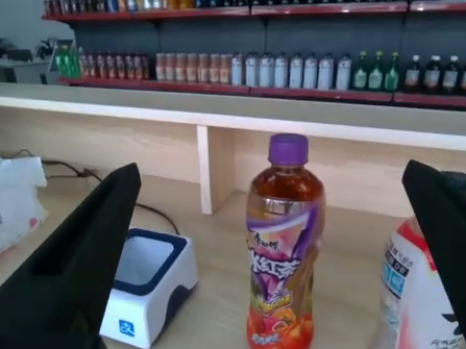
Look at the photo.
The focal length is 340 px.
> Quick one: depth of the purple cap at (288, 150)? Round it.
approx. 23 cm
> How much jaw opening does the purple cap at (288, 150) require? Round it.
approx. 3 cm
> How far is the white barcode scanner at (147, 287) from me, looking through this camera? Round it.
approx. 34 cm
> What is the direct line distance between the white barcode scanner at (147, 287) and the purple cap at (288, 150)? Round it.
approx. 21 cm
